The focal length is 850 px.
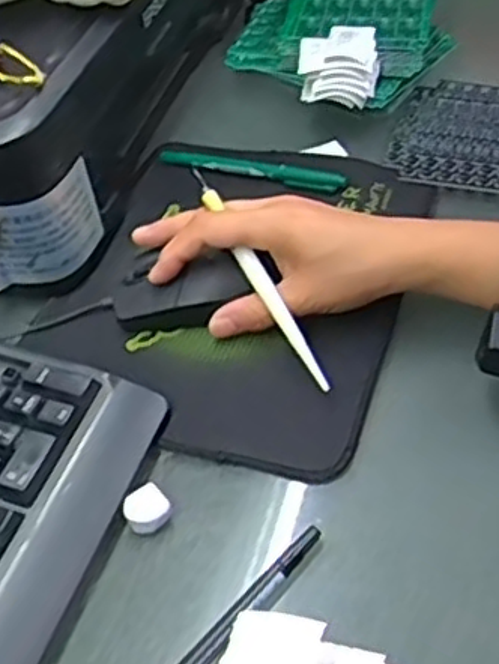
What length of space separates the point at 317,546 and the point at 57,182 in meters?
0.24

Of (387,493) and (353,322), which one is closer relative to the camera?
(387,493)

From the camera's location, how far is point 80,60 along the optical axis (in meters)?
0.49

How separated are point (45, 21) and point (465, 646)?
1.396 ft

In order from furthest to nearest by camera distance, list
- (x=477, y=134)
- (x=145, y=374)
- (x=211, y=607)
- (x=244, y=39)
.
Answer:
(x=244, y=39), (x=477, y=134), (x=145, y=374), (x=211, y=607)

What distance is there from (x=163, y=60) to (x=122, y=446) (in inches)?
13.34

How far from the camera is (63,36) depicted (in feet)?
1.76

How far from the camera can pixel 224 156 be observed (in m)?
0.60

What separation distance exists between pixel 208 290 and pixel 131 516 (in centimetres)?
13.3

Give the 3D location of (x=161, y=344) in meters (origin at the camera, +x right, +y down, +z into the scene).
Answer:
(-0.050, 0.007, 0.496)

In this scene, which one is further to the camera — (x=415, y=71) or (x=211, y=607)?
(x=415, y=71)

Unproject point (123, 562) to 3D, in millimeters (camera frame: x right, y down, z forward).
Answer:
(-58, 107, 409)

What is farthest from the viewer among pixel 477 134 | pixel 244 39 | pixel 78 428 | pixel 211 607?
pixel 244 39

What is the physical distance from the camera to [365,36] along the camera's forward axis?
60.7 cm

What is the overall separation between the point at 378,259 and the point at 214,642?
0.667 ft

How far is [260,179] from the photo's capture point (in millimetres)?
581

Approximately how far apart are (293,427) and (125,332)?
123 mm

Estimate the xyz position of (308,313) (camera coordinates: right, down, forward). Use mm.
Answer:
(32, -10, 466)

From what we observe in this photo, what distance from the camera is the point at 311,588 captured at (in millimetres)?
391

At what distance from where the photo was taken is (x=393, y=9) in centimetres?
63.2

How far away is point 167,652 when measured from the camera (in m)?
0.38

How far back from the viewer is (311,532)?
1.307 ft
